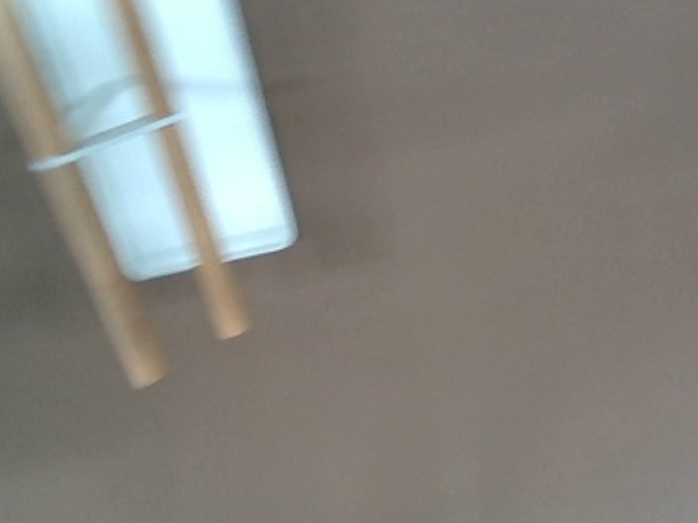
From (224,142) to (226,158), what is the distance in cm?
1.0

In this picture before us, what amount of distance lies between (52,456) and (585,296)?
40.1 centimetres

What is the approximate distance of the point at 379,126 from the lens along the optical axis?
48.2 centimetres

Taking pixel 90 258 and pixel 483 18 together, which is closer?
pixel 90 258

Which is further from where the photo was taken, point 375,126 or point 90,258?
point 375,126

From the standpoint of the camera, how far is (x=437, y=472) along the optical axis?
1.995ft

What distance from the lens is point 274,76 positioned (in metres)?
0.467

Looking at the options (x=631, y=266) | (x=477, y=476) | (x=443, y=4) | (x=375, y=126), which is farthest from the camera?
(x=477, y=476)

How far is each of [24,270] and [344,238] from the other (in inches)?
7.97

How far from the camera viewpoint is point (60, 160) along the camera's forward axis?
340 millimetres

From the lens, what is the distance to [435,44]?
461mm

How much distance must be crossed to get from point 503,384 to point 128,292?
0.999 feet

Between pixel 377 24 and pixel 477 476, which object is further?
pixel 477 476

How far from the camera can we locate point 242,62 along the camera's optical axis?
0.456 meters

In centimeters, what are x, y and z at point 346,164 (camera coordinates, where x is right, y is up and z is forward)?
(-0.1, 6.1, 49.2)

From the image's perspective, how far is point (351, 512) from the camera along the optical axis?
2.038 feet

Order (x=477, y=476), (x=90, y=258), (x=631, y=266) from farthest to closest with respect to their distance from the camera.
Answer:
1. (x=477, y=476)
2. (x=631, y=266)
3. (x=90, y=258)

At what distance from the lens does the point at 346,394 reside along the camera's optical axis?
57.0 centimetres

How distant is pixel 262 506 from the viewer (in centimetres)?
61.4

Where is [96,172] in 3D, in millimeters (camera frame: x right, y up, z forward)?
(-147, 52, 475)

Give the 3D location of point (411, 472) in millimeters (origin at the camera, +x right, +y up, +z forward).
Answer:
(50, -166, 607)

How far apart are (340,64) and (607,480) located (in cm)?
40.2

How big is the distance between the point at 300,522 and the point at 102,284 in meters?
0.332
